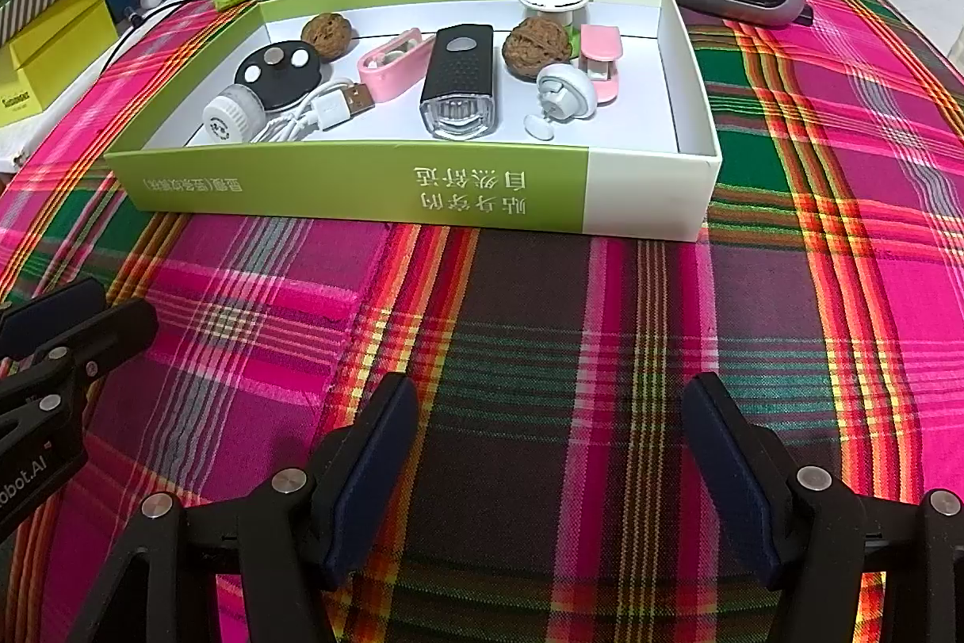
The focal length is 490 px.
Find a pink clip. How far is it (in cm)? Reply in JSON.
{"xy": [389, 64], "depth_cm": 19.4}
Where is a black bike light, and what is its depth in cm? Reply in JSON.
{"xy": [459, 80], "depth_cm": 17.5}
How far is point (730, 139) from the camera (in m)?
0.19
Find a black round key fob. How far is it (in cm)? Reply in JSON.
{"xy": [278, 70], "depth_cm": 20.1}
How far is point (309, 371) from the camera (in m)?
0.13
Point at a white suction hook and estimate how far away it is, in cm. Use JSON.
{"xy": [566, 93], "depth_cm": 17.7}
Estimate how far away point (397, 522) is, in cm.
10.2
